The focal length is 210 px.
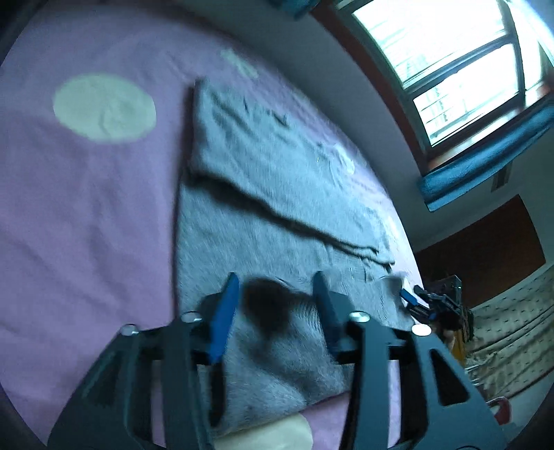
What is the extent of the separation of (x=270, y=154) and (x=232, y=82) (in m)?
0.156

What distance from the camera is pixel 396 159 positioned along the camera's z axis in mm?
981

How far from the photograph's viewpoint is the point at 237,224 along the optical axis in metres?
0.165

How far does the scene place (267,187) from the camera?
0.214 metres

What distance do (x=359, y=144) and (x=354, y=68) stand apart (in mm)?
367

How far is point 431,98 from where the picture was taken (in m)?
0.849

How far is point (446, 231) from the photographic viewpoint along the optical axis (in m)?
1.862

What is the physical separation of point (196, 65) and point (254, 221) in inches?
10.02

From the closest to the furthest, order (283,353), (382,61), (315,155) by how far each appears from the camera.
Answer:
(283,353), (315,155), (382,61)

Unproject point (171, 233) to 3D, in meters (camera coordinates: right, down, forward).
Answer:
(-0.065, 0.006, 0.121)

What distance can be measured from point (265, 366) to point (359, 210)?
1.253ft

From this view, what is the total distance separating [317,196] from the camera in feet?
0.973

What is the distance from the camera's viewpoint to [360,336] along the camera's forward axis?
0.065 m

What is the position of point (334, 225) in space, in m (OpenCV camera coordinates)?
(0.080, 0.002, 0.291)

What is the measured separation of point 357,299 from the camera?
251mm

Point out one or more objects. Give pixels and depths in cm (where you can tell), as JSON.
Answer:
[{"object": "purple bedsheet", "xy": [86, 214]}, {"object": "grey knit garment", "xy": [277, 194], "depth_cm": 22.2}, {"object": "blue blind", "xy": [484, 155]}, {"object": "dark wooden cabinet", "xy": [484, 249]}, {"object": "window", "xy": [450, 62]}]

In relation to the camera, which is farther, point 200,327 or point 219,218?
point 219,218

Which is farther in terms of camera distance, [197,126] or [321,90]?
[321,90]
